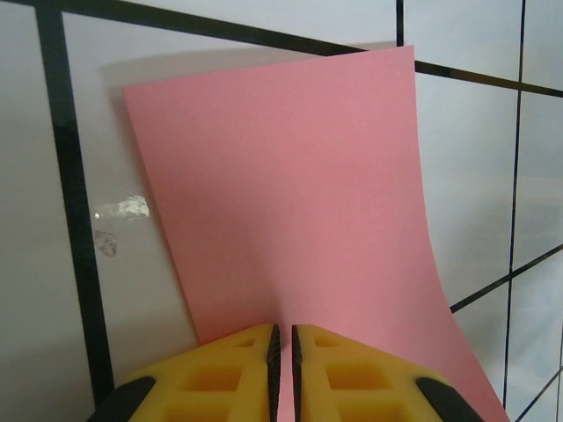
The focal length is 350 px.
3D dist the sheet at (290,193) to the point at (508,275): 157 millimeters
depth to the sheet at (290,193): 94 millimeters
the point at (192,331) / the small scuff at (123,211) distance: 32 millimeters
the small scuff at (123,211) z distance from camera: 69 millimeters
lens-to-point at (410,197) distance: 126 millimeters
